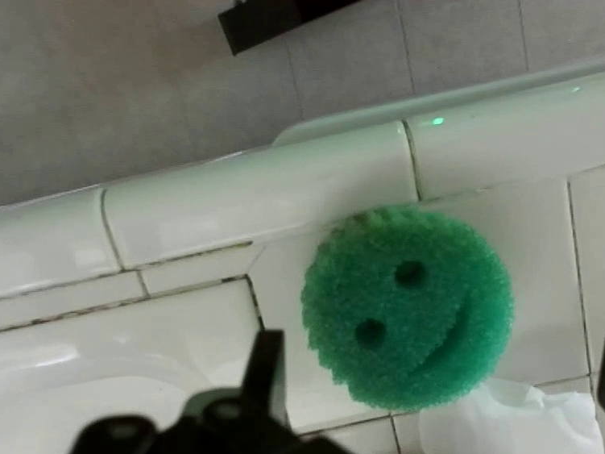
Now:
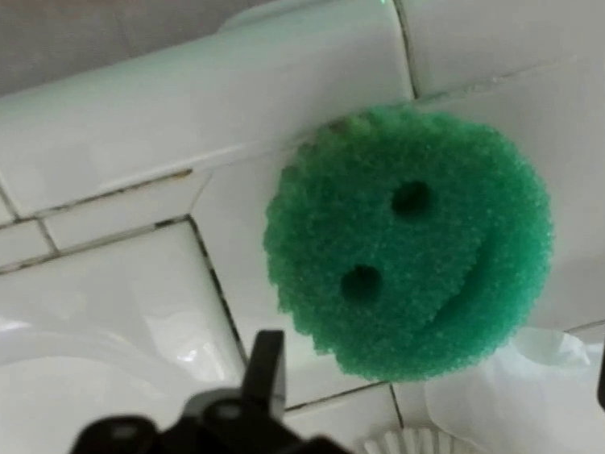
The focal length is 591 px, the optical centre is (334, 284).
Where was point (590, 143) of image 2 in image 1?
[552, 240]
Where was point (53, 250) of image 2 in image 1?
[145, 294]
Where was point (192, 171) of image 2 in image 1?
[252, 243]
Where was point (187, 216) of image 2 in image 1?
[245, 275]
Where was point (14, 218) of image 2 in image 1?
[121, 268]
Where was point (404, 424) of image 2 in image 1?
[401, 453]
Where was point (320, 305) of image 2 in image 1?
[339, 346]
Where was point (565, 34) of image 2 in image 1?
[531, 161]
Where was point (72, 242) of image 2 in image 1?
[159, 289]
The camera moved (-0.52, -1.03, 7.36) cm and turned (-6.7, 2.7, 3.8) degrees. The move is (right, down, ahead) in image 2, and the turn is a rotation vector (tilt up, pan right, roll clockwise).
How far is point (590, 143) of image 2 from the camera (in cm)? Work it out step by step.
In image 1: (552, 240)
Lens distortion: small
Corrected for the turn = (552, 240) rotated by (6.7, -2.7, -3.8) degrees = (519, 157)
Disparity in x = 519 - 590 = -71 px
Pixels from centre = 519 - 334 = 185 px
Depth = (focal length * move right - pixels from centre * move ahead) / disparity = (591 * (-0.52) - 185 * 7.36) / (-71) = (-307.32 - 1361.6) / (-71) = -1668.92 / (-71) = 23.5 cm
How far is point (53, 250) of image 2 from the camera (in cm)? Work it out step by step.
In image 1: (145, 294)
Lens distortion: small
Corrected for the turn = (145, 294) rotated by (6.7, -2.7, -3.8) degrees = (112, 238)
Disparity in x = 112 - 53 = 59 px
Pixels from centre = 112 - 334 = -222 px
Depth = (focal length * move right - pixels from centre * move ahead) / disparity = (591 * (-0.52) - (-222) * 7.36) / 59 = (-307.32 - (-1633.92)) / 59 = 1326.6 / 59 = 22.5 cm
